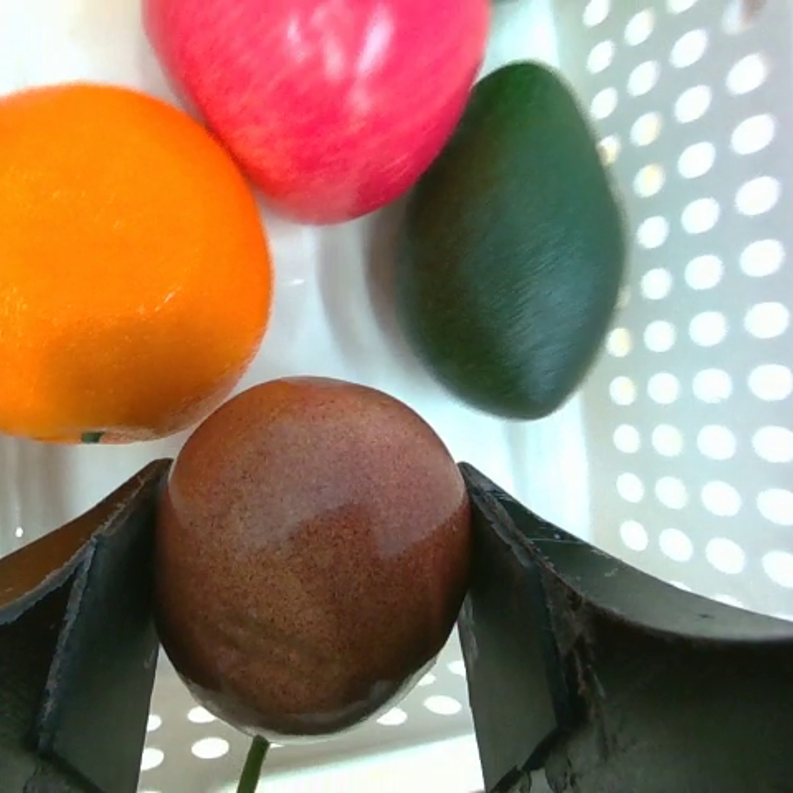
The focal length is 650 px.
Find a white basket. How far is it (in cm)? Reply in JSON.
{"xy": [716, 329], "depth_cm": 16.4}
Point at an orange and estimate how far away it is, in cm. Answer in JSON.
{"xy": [80, 265], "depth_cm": 11.2}
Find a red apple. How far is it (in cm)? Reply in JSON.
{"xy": [318, 91], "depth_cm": 12.9}
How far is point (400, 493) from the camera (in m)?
0.102
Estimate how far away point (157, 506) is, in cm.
12.2
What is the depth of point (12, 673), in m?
0.067
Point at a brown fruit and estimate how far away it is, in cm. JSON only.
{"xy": [301, 602], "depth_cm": 9.4}
